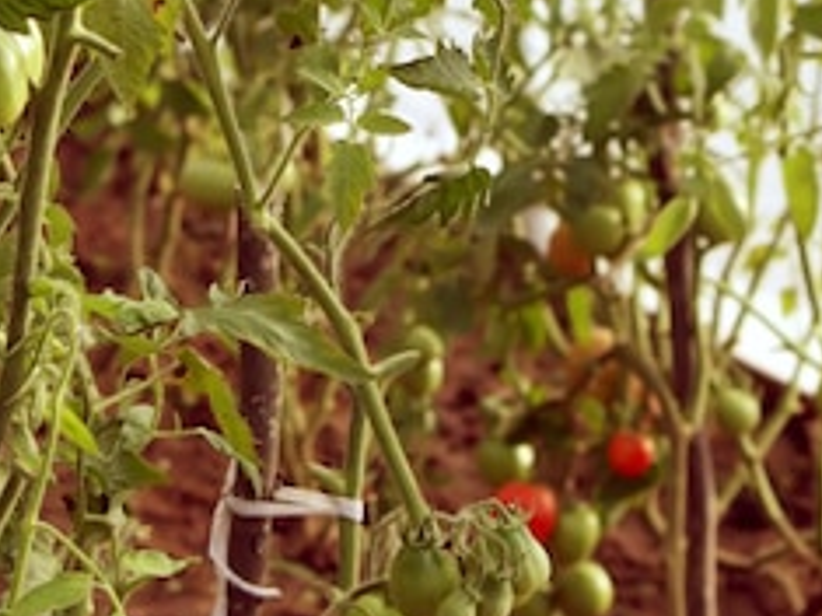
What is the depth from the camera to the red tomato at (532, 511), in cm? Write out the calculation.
Edge pixels: (499, 486), (551, 539)
Physical span parallel to the image plane ≈ 6.2 cm
Span in pixels = √((551 - 499)² + (539 - 486)²) = 74 px
Focal length ≈ 2700 px
Depth = focal length · physical span / span in pixels = 2700 · 6.2 / 74 = 226.2 cm
